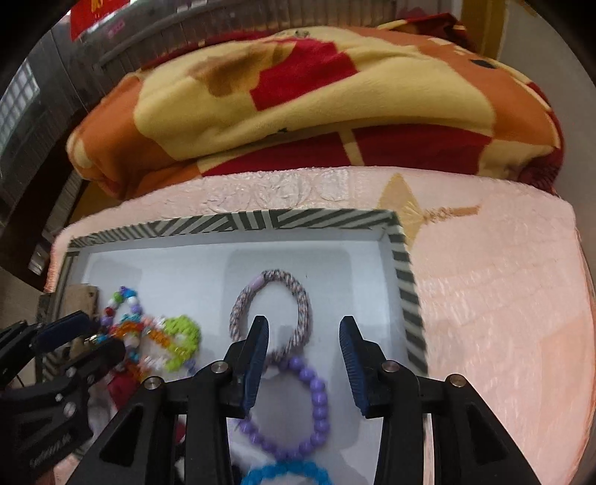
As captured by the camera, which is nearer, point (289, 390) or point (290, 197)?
point (289, 390)

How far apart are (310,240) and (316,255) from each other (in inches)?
0.48

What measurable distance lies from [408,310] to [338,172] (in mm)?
114

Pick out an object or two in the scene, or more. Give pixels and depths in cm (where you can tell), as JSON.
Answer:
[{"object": "folded orange blanket", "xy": [317, 97], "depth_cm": 13.7}, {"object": "speckled woven bracelet", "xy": [273, 313]}, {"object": "pink mat", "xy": [502, 298]}, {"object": "purple bead bracelet", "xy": [306, 414]}]

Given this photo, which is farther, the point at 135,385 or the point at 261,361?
the point at 135,385

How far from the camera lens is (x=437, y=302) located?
0.144 meters

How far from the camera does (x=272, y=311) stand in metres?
0.148

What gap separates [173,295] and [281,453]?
0.449ft

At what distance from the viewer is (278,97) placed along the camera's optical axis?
14.3 cm

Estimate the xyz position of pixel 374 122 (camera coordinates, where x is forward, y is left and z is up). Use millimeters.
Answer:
(156, -61, 116)

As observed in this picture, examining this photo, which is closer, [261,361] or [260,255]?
[261,361]

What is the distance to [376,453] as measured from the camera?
0.338 ft

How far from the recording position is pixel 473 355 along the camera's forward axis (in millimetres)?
124

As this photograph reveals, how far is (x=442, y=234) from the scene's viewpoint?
16.1 centimetres

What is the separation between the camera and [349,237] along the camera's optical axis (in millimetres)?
160

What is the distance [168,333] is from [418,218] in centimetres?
21.0

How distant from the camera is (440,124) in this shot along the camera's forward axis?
13.5cm

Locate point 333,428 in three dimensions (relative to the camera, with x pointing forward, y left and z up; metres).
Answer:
(0.114, -0.020, -0.101)
